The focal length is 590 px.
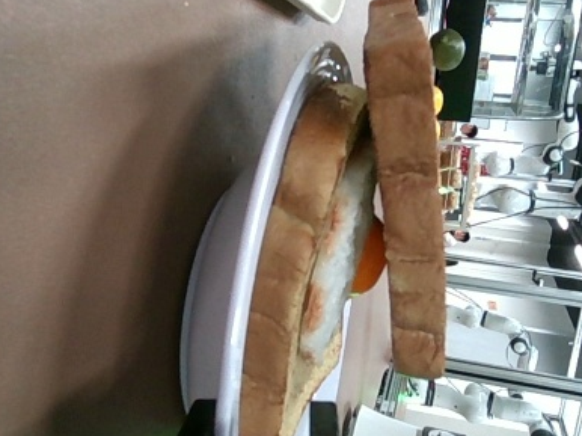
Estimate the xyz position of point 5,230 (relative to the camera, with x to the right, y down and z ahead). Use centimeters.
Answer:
(-5.5, 0.2, 11.2)

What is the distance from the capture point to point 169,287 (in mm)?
184

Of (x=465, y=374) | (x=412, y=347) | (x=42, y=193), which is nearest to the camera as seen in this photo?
(x=42, y=193)

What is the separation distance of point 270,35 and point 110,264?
5.56 inches

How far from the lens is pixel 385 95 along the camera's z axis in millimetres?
164

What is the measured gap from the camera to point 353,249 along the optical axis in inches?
8.01

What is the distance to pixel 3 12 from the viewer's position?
105mm

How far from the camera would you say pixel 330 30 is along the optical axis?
1.186ft

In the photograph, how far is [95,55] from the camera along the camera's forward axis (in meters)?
0.134

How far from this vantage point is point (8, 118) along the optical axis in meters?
0.109

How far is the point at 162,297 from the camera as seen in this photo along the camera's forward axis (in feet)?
0.592

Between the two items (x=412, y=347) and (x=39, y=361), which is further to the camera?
(x=412, y=347)

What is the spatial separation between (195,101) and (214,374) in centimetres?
8.5

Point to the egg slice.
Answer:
[338,260]

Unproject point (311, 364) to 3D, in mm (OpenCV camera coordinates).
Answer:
(8, 55, 219)

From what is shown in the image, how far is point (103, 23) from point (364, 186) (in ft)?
0.316

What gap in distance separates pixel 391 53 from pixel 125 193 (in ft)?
0.268

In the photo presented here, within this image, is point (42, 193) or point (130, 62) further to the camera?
point (130, 62)
